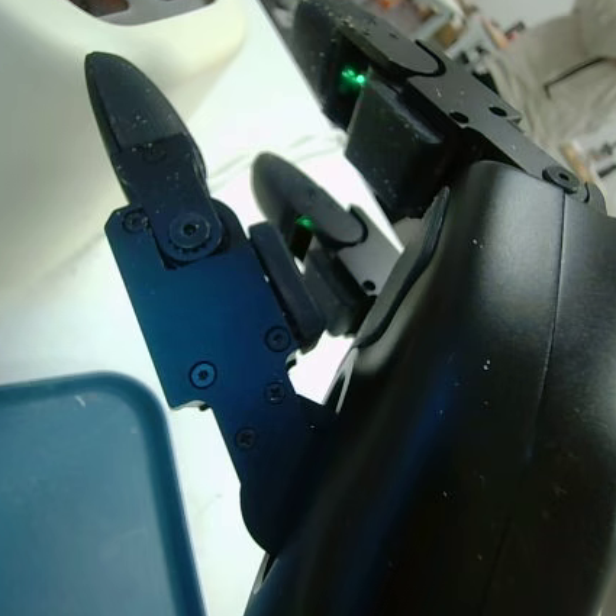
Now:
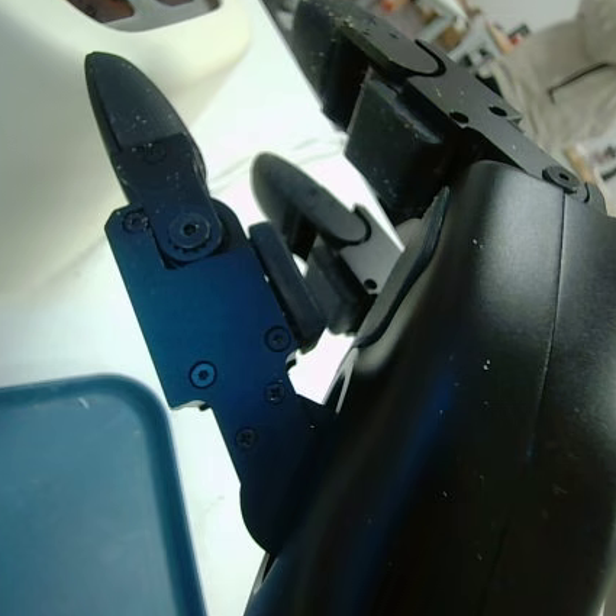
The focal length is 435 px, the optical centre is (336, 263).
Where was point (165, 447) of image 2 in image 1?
[163, 444]
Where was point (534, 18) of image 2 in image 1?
[530, 14]
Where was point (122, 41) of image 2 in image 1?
[118, 36]
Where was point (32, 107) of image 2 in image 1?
[26, 102]
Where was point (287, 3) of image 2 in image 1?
[284, 0]
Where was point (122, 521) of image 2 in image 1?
[120, 518]
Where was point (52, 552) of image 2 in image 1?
[50, 551]
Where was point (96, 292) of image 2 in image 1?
[92, 289]
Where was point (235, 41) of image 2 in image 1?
[231, 35]
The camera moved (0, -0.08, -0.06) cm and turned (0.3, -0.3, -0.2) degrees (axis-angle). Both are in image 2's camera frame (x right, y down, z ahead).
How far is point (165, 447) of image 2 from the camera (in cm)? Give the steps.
Match in image 1: (163, 444)
Lens distortion: small
With the camera's turn undone = (163, 444) rotated by (-0.3, 0.3, 0.2) degrees = (165, 446)
Disparity in y = 446 − 447 = -1 px, too small to triangulate
Depth by eye ≈ 23.2 cm
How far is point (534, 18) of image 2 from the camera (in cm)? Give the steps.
Match in image 1: (530, 14)
Lens distortion: small
With the camera's turn undone = (530, 14) rotated by (-0.3, 0.3, 0.2) degrees = (533, 17)
Disparity in x = 533 − 534 = -1 px, too small to triangulate
Depth by eye ≈ 302.3 cm
